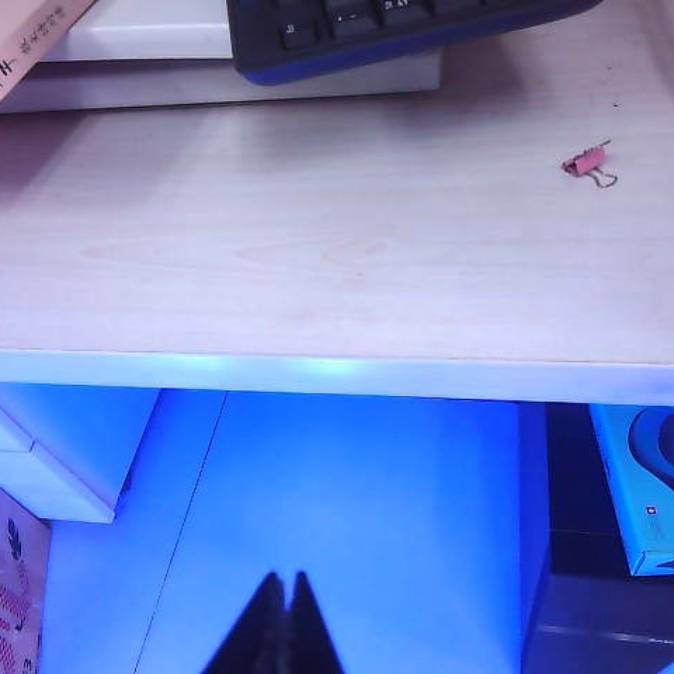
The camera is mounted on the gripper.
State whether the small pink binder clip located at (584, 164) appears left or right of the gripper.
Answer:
Right
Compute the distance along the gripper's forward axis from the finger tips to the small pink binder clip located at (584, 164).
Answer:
22.0 centimeters
